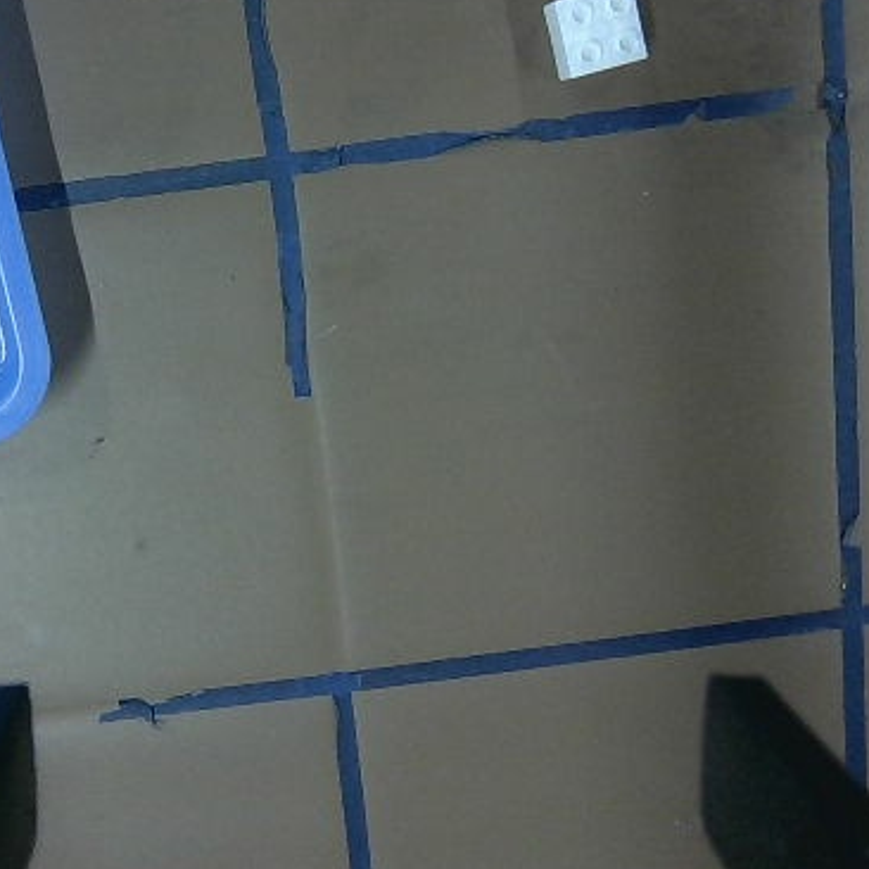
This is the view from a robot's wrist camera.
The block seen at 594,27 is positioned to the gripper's right.
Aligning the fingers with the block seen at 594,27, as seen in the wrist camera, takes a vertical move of 5.6 inches up.
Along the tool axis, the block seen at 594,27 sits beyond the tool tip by 11.5 inches.
